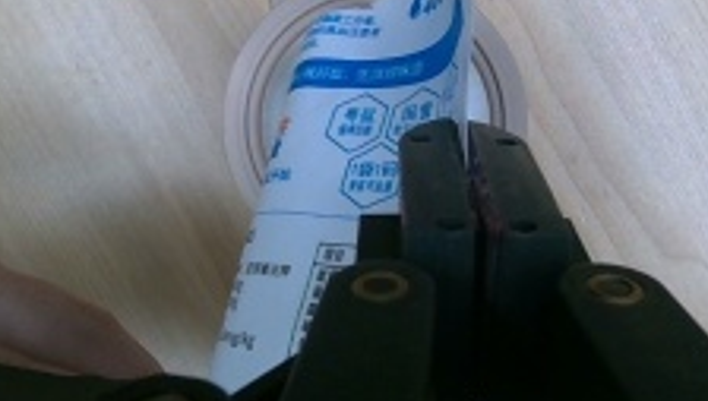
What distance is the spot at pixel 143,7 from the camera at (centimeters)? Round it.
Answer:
27 cm.
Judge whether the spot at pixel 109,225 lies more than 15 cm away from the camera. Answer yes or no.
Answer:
Yes.
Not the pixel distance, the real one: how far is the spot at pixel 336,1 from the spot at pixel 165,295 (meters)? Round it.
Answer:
0.15 m.
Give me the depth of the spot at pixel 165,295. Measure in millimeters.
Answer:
279 mm.
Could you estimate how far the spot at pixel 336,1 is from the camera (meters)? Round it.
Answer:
0.17 m.
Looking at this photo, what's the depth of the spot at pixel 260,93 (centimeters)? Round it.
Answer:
18 cm.
